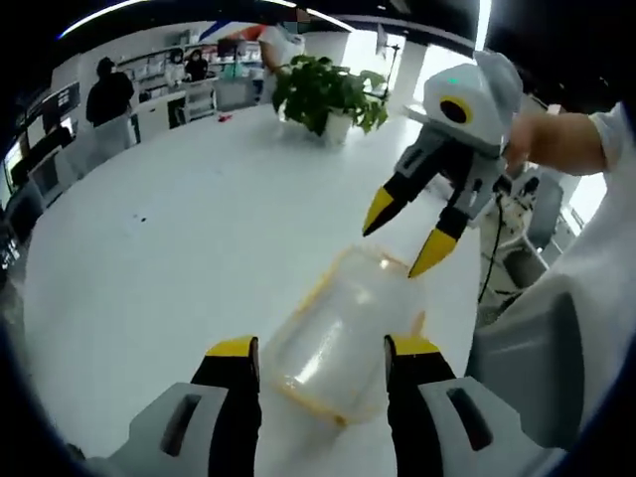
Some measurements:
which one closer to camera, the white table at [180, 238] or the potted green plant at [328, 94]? The white table.
